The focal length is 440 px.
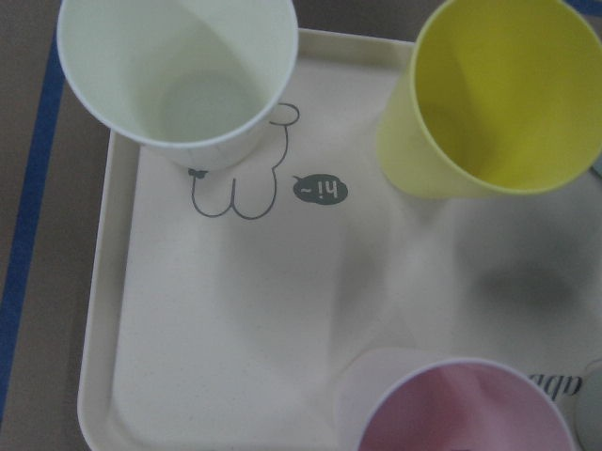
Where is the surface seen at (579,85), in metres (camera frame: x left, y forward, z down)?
(-0.108, 0.170, -0.055)

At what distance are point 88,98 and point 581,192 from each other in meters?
0.25

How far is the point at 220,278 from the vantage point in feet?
0.71

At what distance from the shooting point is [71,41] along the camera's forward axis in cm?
14.2

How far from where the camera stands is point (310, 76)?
232 mm

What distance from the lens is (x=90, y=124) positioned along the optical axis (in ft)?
0.72

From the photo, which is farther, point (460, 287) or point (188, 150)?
point (460, 287)

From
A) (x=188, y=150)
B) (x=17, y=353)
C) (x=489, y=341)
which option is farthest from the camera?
(x=489, y=341)

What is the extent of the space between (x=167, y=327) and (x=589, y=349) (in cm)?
22.1

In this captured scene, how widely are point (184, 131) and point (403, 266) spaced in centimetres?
13.2

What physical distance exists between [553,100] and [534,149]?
0.070 feet

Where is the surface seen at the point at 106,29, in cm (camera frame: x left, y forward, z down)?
(7.2, 16.1, -7.4)

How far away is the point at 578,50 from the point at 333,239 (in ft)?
0.43

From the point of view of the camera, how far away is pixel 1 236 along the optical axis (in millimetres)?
210

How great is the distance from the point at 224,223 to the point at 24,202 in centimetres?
9.7

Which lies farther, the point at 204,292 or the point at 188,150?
the point at 204,292

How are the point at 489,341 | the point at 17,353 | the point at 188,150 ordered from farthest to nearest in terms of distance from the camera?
1. the point at 489,341
2. the point at 17,353
3. the point at 188,150

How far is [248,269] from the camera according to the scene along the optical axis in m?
0.22

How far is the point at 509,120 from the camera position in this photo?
0.682 feet

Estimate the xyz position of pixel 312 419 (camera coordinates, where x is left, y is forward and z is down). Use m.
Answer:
(-0.006, 0.216, 0.095)

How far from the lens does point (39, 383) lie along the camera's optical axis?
0.21 meters

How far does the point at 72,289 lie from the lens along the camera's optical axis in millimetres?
212

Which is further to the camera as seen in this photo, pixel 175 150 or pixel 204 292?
pixel 204 292
